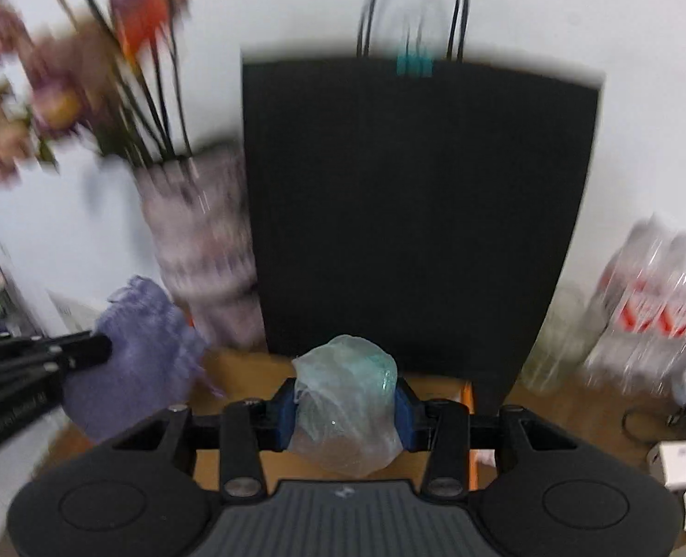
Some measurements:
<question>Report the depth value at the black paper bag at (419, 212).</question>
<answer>23.3cm</answer>
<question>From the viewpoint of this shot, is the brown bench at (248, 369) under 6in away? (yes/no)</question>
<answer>no</answer>
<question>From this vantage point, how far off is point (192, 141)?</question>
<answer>35.8cm</answer>
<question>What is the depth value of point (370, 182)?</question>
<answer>23.4cm</answer>
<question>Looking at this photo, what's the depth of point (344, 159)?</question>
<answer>23.1cm</answer>
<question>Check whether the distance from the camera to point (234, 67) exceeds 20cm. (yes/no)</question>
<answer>yes</answer>
